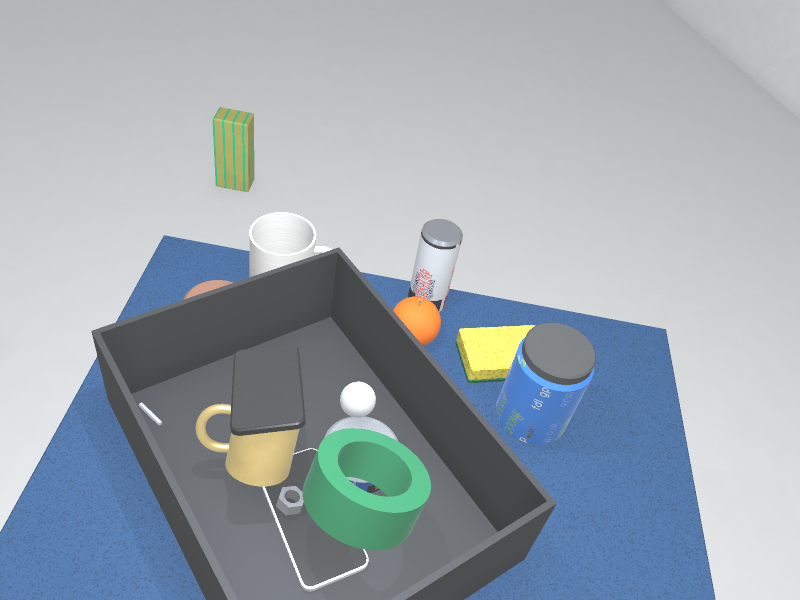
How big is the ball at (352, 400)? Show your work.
True span ~ 3.8 cm
Edge pixels: (340, 400), (375, 400)
Span in the image = 375 - 340 = 35 px
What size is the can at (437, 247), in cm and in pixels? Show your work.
True span ~ 11.1 cm
Edge pixels: (425, 298), (445, 219)
Span in the image = sqrt((445 - 425)**2 + (298 - 219)**2) = 81 px
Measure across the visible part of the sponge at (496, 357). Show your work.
True span ~ 7.3 cm
Edge pixels: (495, 327), (497, 381)
Span in the image = sqrt((497 - 495)**2 + (381 - 327)**2) = 54 px
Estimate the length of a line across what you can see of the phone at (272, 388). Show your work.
True span ~ 7.1 cm
Edge pixels: (232, 393), (302, 386)
Span in the image = sqrt((302 - 232)**2 + (393 - 386)**2) = 70 px
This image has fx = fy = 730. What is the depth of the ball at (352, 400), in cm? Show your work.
Distance from the camera = focal length * true span / span in the image = 730 * 3.8 / 35 = 79.3 cm
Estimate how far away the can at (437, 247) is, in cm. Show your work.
Distance from the camera = focal length * true span / span in the image = 730 * 11.1 / 81 = 100.0 cm
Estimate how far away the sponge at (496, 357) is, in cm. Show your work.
Distance from the camera = focal length * true span / span in the image = 730 * 7.3 / 54 = 98.7 cm
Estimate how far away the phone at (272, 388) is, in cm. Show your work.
Distance from the camera = focal length * true span / span in the image = 730 * 7.1 / 70 = 74.0 cm
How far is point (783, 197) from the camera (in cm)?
274.9
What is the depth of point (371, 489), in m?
0.79
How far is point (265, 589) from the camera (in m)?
0.72
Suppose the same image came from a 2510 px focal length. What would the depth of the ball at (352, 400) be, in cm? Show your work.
Distance from the camera = focal length * true span / span in the image = 2510 * 3.8 / 35 = 272.5 cm
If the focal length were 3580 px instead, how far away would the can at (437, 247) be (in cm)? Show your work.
Distance from the camera = focal length * true span / span in the image = 3580 * 11.1 / 81 = 490.6 cm
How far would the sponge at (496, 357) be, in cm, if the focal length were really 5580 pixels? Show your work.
Distance from the camera = focal length * true span / span in the image = 5580 * 7.3 / 54 = 754.3 cm
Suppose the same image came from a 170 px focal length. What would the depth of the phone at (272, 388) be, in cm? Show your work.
Distance from the camera = focal length * true span / span in the image = 170 * 7.1 / 70 = 17.2 cm
